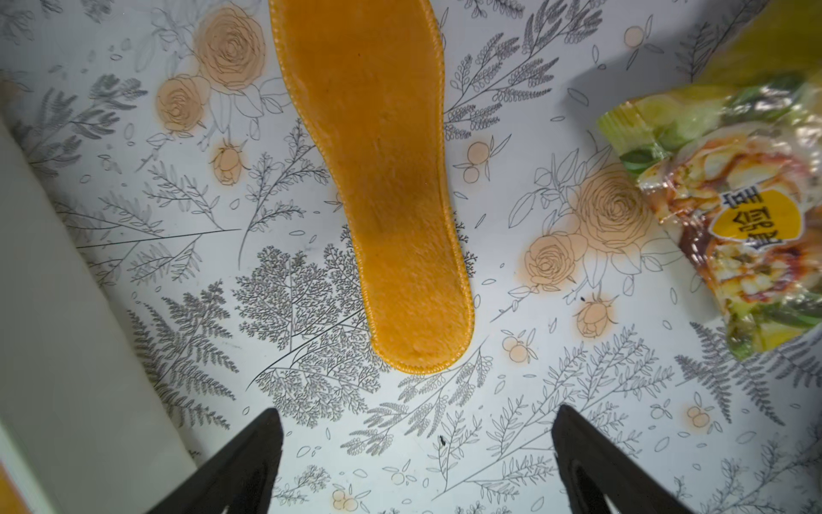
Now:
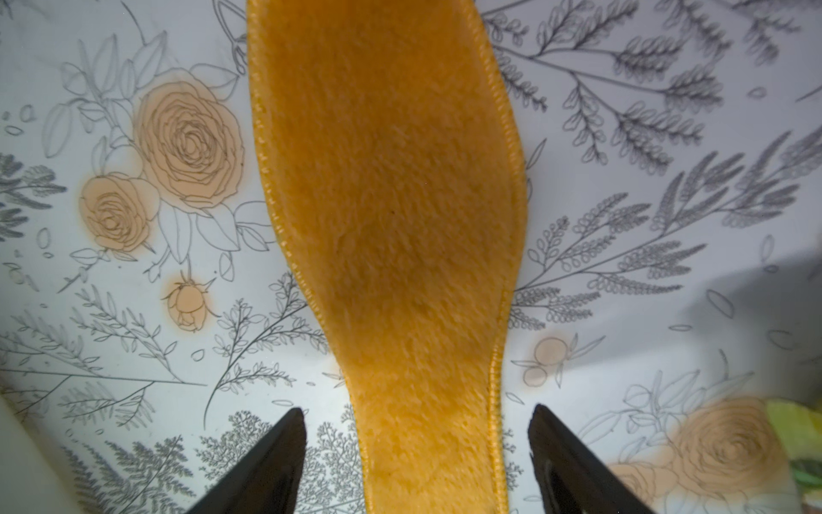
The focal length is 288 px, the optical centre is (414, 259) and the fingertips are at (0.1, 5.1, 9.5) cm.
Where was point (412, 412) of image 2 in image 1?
[386, 195]
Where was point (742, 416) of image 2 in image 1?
[616, 179]
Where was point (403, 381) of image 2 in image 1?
[378, 170]
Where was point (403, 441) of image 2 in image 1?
[383, 221]
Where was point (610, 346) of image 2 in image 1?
[516, 141]
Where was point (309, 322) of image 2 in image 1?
[313, 162]
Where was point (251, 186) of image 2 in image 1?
[270, 69]
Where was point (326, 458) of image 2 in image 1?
[332, 276]
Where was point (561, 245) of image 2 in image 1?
[470, 74]
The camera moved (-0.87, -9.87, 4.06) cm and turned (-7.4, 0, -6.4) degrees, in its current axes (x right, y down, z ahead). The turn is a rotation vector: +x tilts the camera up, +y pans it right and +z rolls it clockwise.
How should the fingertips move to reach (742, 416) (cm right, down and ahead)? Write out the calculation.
Same point in image 1: (616, 179)
Lens distortion: small
Without the rotation = (616, 179) rotated by (7.4, 0, 6.4) degrees = (634, 162)
Disparity in y = 162 - 416 = -254 px
Pixels from centre = 162 - 259 = -97 px
Depth = (focal length * move down - pixels from centre * move ahead) / disparity = (288 * (-9.87) - (-97) * 4.06) / (-254) = (-2842.56 - (-393.82)) / (-254) = -2448.74 / (-254) = 9.6 cm
Right of the camera ~ 10.9 cm
Down from the camera ~ 4.9 cm
From the fingertips = (right, down, depth) - fingertips = (10.9, 4.9, 9.6) - (0.1, 5.1, 9.5) = (10.8, -0.2, 0.1) cm
Is that point where the fingertips would close? no
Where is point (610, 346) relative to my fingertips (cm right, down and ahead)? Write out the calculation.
Same point in image 1: (516, 141)
Lens distortion: small
Without the rotation = (516, 141) rotated by (7.4, 0, 6.4) degrees = (538, 108)
Disparity in y = 108 - 346 = -238 px
Pixels from centre = 108 - 259 = -151 px
Depth = (focal length * move down - pixels from centre * move ahead) / disparity = (288 * (-9.87) - (-151) * 4.06) / (-238) = (-2842.56 - (-613.06)) / (-238) = -2229.5 / (-238) = 9.4 cm
Right of the camera ~ 6.4 cm
Down from the camera ~ 2.6 cm
From the fingertips = (right, down, depth) - fingertips = (6.4, 2.6, 9.4) - (0.1, 5.1, 9.5) = (6.3, -2.5, -0.1) cm
Is that point where the fingertips would close? no
